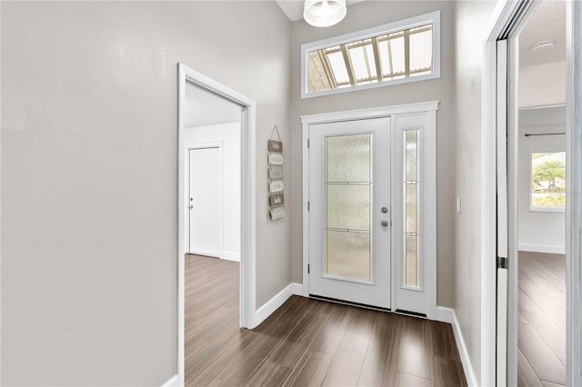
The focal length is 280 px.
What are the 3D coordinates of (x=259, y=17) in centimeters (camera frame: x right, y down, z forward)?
(-30, -171, 269)

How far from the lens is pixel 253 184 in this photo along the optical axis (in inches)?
102

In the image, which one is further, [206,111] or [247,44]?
[206,111]

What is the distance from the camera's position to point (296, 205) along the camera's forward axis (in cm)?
332

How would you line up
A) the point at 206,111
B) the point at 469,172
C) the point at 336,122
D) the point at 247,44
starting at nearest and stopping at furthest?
1. the point at 469,172
2. the point at 247,44
3. the point at 336,122
4. the point at 206,111

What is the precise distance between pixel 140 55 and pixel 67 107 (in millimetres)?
512

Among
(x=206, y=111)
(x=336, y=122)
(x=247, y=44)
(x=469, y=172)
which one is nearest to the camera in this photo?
(x=469, y=172)

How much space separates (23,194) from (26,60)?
0.52 meters

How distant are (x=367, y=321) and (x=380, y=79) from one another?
97.9 inches

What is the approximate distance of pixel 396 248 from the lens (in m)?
2.87

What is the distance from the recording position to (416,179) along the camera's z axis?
2803 millimetres

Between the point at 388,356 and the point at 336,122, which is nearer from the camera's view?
the point at 388,356

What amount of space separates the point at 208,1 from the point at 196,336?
8.85 feet

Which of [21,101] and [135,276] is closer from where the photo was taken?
[21,101]

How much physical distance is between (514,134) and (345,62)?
2.19 m

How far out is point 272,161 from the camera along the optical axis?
9.45 feet

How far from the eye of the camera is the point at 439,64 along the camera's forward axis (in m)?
2.67

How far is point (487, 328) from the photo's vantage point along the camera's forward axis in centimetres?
147

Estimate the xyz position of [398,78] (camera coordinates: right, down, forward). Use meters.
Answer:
(1.11, -1.19, 2.85)

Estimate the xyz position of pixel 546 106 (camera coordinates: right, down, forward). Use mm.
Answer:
(3239, -1099, 3504)

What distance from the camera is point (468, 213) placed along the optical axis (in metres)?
1.92

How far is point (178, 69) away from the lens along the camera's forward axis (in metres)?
1.75

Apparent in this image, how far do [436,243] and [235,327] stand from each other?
2080 mm
